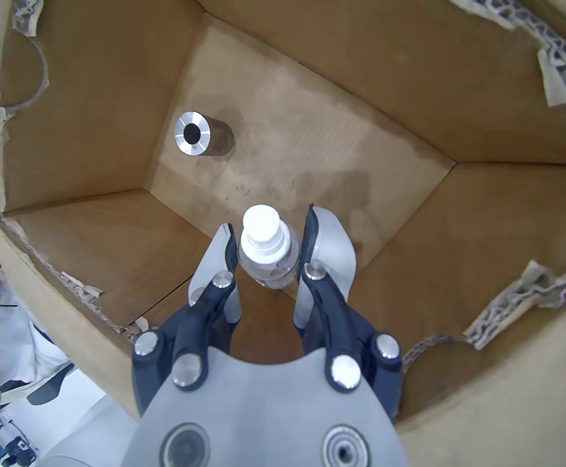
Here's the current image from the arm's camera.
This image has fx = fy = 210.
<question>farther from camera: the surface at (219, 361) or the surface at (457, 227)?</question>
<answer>the surface at (457, 227)</answer>
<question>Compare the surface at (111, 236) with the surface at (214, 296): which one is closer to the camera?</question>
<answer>the surface at (214, 296)</answer>
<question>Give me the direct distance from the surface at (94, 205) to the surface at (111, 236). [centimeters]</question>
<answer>4.8 cm</answer>
